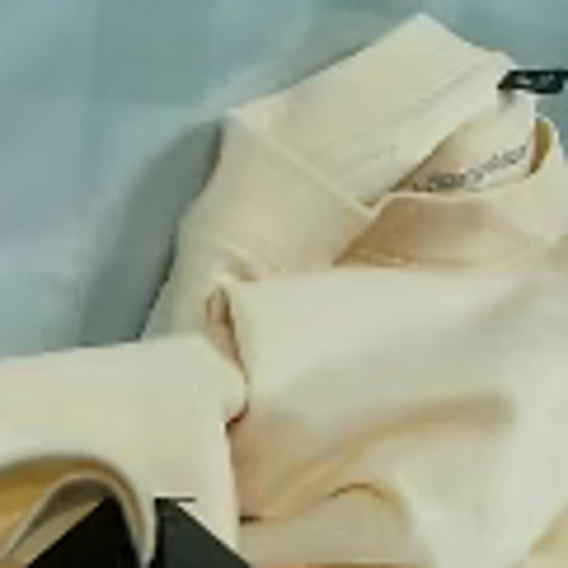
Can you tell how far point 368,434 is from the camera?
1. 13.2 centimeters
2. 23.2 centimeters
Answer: 2. 23.2 centimeters
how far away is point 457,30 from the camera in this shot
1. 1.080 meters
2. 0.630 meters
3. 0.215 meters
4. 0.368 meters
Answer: 4. 0.368 meters
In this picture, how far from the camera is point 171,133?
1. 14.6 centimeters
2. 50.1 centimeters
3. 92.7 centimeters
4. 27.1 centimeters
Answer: 4. 27.1 centimeters
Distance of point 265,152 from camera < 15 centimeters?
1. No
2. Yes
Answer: 1. No
